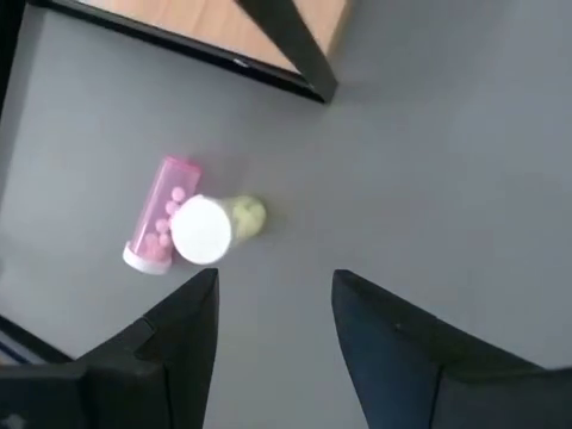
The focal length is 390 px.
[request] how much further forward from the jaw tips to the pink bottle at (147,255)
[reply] 9.6cm
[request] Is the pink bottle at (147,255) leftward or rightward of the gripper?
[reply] Left
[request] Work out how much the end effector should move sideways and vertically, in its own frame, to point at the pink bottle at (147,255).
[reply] Left 6.2cm, down 3.6cm
